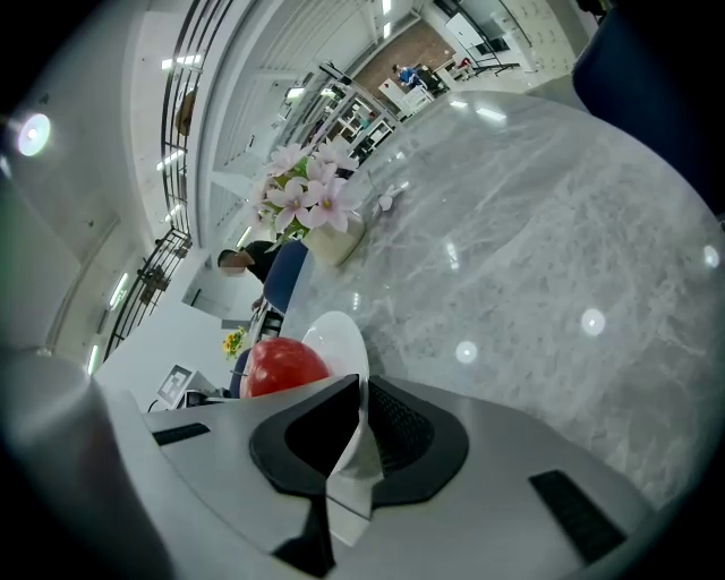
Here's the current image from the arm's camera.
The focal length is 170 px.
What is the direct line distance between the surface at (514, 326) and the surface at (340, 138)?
2492 millimeters.
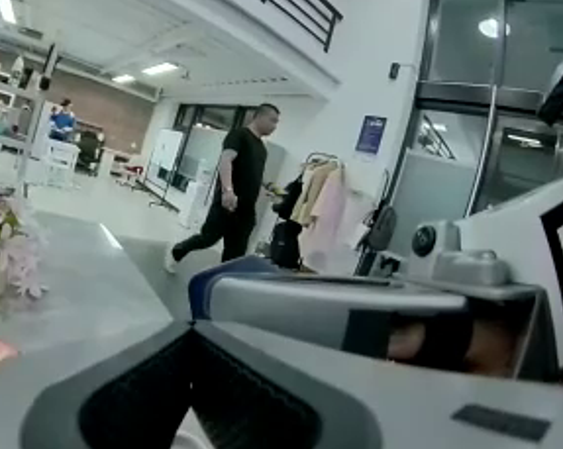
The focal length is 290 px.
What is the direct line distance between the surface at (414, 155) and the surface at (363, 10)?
2114 millimeters.
